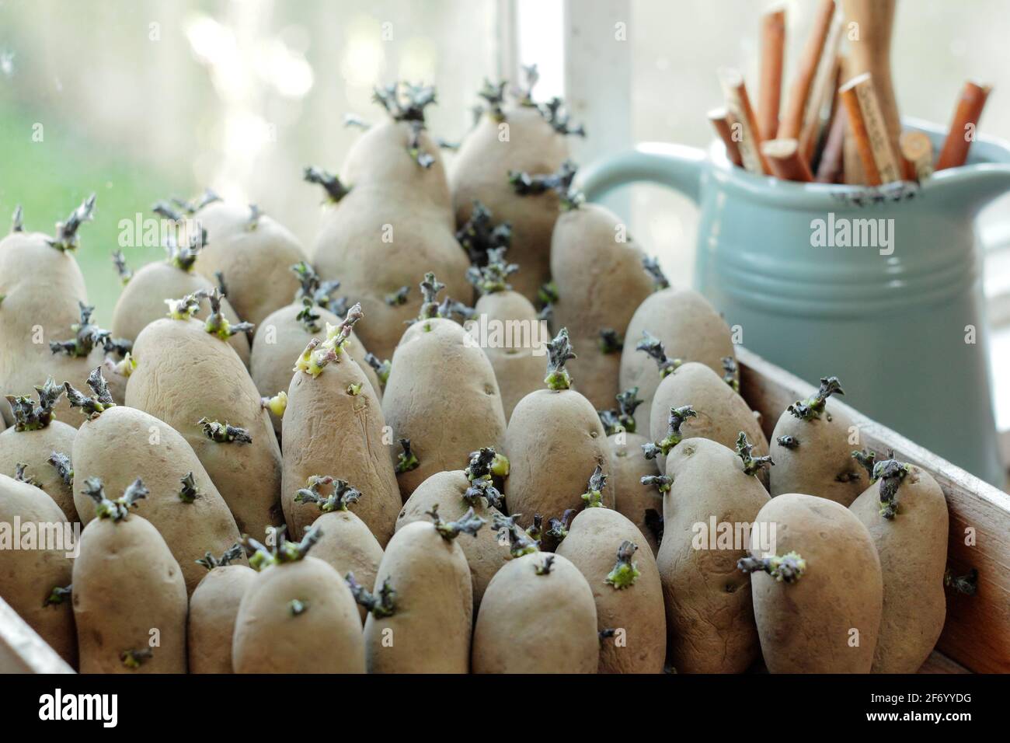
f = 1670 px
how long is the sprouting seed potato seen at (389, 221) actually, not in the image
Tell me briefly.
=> Somewhere around 90 mm.
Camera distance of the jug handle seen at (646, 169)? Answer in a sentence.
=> It's about 614 mm away.
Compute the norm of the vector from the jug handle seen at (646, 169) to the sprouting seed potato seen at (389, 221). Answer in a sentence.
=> It's about 114 mm.
